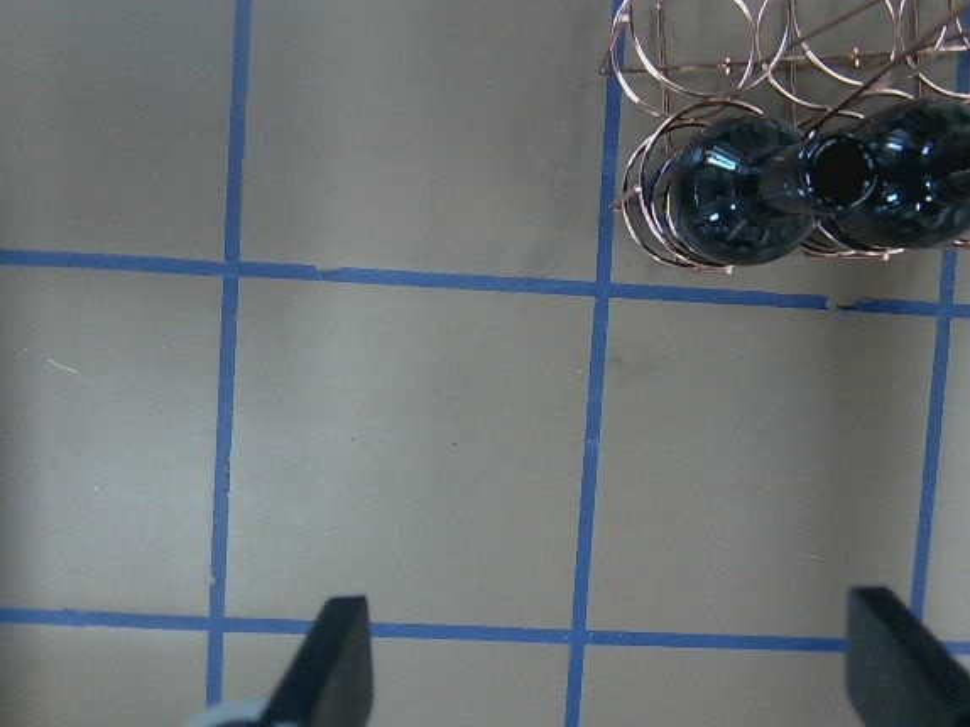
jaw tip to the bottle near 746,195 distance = 228 millimeters.
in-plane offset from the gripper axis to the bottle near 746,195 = Right by 75 millimeters / up by 92 millimeters.
